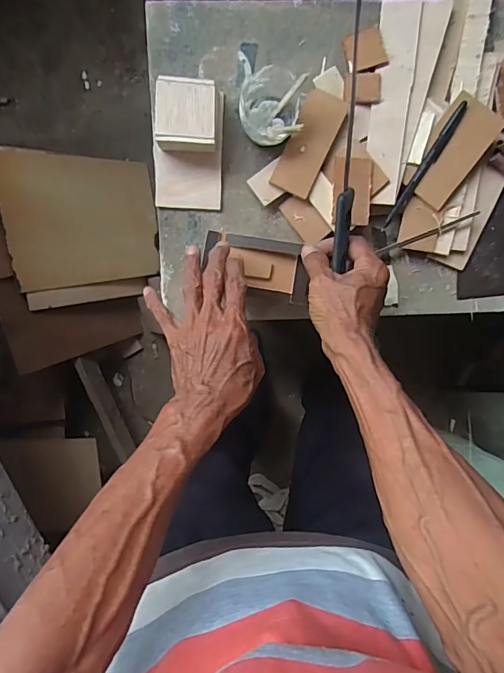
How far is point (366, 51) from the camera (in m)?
0.492
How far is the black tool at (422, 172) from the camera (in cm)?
49.9
